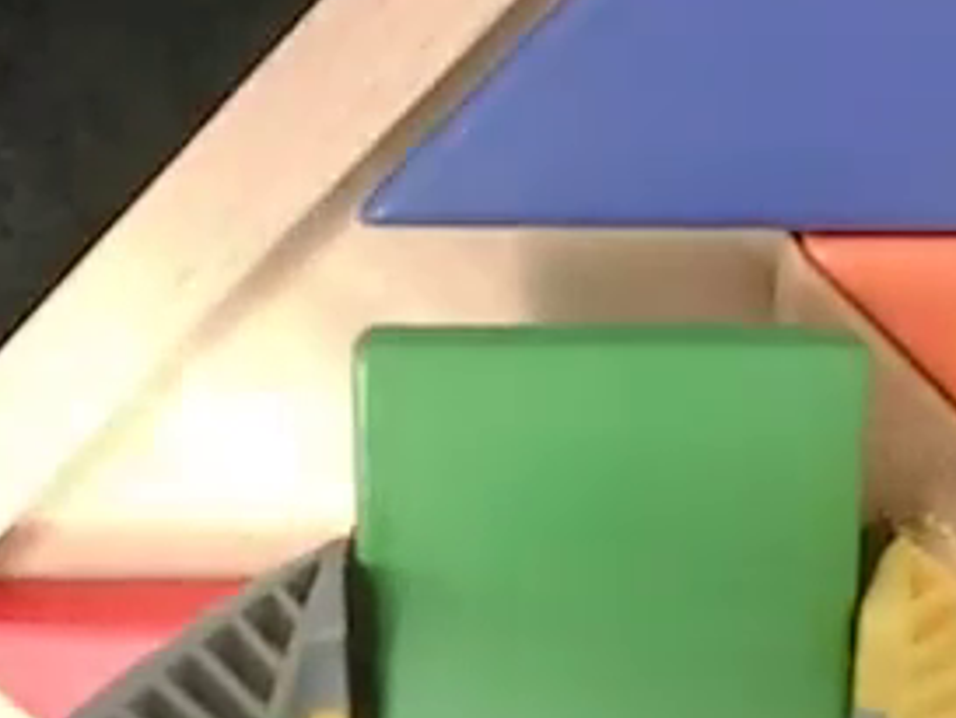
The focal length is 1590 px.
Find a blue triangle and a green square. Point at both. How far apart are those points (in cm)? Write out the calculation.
Blue triangle: pixel (817, 47), depth ~ 11.3 cm
Green square: pixel (607, 520), depth ~ 11.3 cm
Gap across the image ~ 3.7 cm
Depth gap = 11.3 - 11.3 = 0.0 cm
Straight-line distance = sqrt(gap across the image**2 + depth gap**2) = sqrt(3.7**2 + 0.0**2) = 3.7 cm
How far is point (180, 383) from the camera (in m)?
0.131
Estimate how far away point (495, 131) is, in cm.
11.8
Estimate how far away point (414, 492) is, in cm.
11.4
